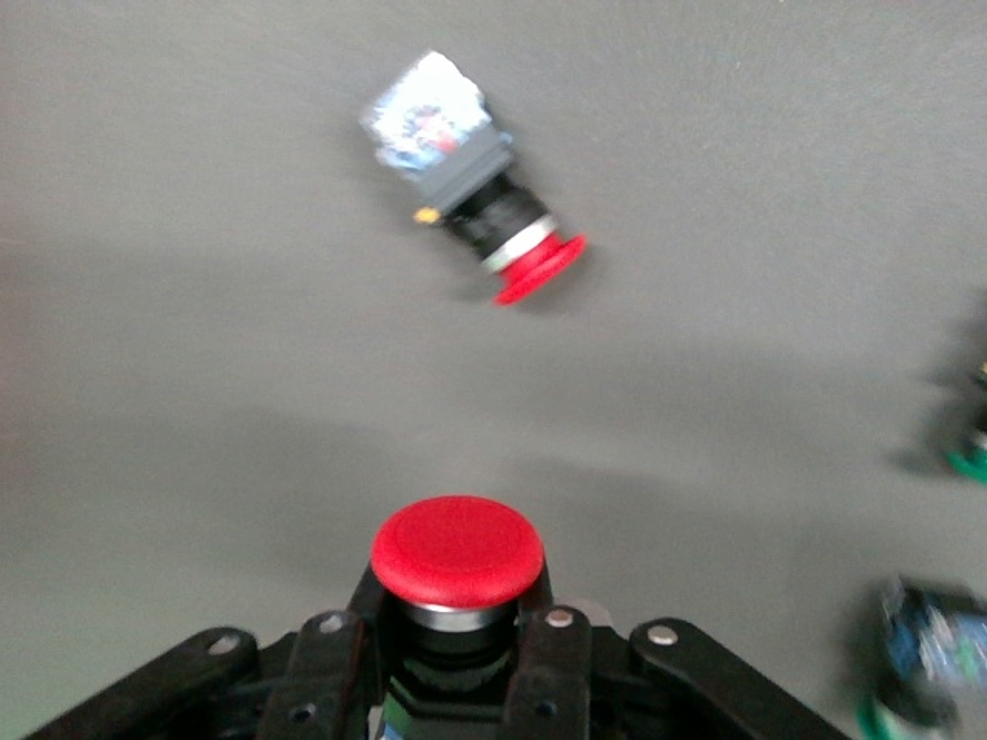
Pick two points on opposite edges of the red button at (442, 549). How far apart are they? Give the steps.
True size ≈ 3.9 cm
Edges: (373, 542), (543, 560)
Size in the image = √((543 - 373)² + (560 - 542)²) = 171 px
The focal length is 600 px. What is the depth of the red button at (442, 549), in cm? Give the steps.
Depth = focal length × true size / size in the image = 600 × 3.9 / 171 = 13.7 cm
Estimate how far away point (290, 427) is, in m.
0.252
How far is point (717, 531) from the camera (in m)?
0.261
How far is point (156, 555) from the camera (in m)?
0.274
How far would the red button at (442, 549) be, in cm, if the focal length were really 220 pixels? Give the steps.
Depth = focal length × true size / size in the image = 220 × 3.9 / 171 = 5.0 cm
